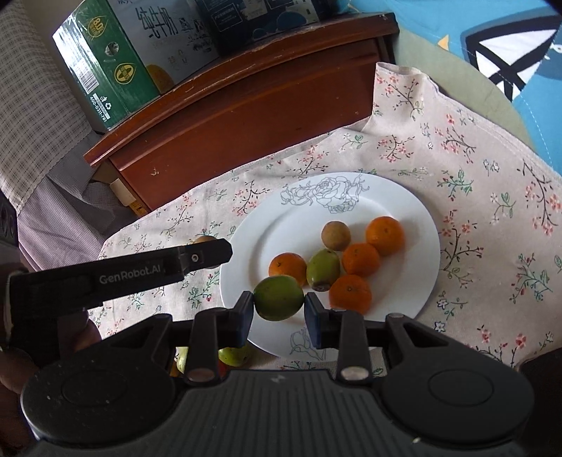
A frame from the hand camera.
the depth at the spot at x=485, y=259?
6.5 inches
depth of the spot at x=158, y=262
4.5 inches
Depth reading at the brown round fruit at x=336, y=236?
8.5 inches
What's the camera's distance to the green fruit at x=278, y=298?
5.3 inches
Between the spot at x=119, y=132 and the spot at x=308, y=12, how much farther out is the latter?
1.8 inches
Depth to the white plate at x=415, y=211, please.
8.4 inches
